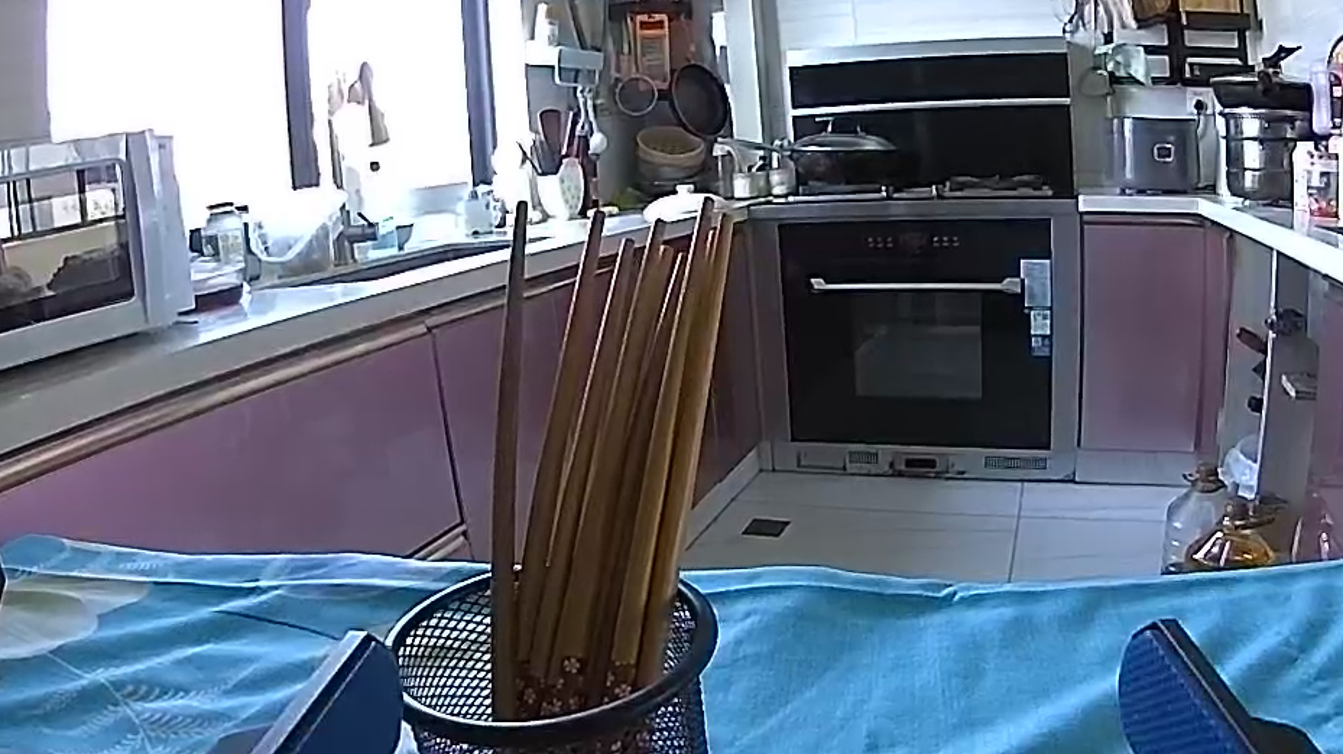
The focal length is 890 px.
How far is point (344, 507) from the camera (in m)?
1.073
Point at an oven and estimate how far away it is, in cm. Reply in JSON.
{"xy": [931, 322], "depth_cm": 244.0}
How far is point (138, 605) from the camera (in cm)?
42.8
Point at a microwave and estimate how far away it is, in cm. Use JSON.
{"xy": [39, 250], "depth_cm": 77.3}
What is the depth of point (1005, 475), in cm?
248.6
